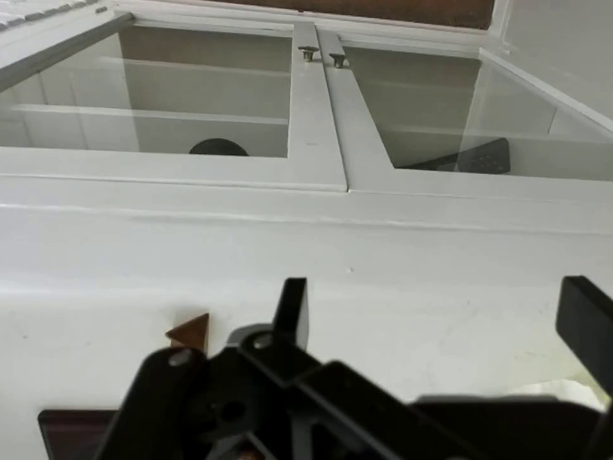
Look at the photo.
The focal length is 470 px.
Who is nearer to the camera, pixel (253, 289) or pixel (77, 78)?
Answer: Pixel (253, 289)
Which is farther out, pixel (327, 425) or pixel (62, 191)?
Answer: Pixel (62, 191)
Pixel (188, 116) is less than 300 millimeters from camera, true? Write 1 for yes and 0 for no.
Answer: 0
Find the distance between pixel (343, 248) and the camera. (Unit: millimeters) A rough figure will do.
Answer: Around 312 millimeters
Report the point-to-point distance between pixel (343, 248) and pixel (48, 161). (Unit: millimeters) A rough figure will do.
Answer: Around 258 millimeters
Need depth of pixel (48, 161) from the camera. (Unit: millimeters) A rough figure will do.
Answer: Around 399 millimeters
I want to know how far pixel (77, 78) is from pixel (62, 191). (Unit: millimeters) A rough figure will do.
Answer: Around 513 millimeters
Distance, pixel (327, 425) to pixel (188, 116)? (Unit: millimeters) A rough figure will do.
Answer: Around 598 millimeters
